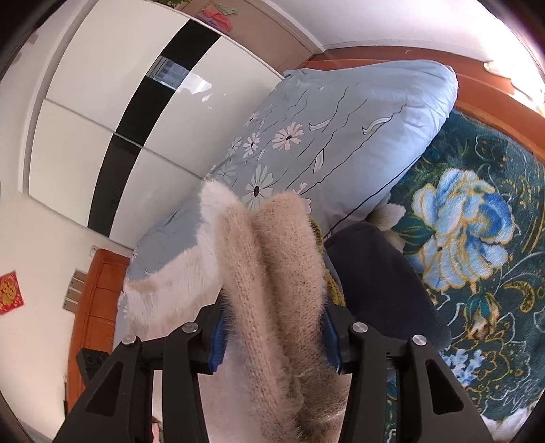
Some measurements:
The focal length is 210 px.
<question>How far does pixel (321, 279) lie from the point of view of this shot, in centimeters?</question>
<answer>10.3 centimeters</answer>
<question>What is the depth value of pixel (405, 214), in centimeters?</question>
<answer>31.2 centimeters</answer>
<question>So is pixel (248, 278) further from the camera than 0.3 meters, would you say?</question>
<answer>no</answer>
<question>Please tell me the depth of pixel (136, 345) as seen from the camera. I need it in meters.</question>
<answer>0.060 meters</answer>
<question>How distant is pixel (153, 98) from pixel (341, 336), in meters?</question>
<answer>1.642 meters</answer>
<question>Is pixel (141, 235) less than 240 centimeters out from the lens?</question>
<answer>yes</answer>
